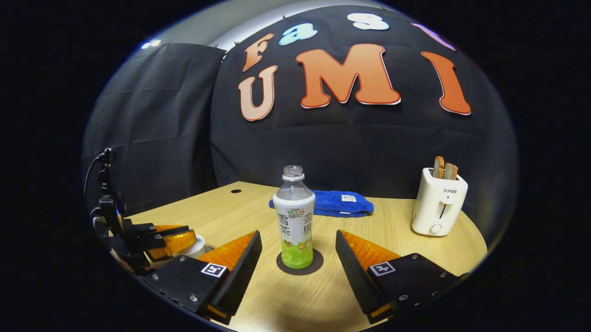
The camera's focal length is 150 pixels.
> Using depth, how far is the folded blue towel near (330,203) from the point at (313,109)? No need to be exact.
359 mm
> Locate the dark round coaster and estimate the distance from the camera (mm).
(316,263), 217 mm
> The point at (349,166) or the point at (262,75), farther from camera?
The point at (262,75)
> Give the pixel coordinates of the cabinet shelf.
I can't spot any cabinet shelf.
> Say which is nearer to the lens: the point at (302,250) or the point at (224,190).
The point at (302,250)
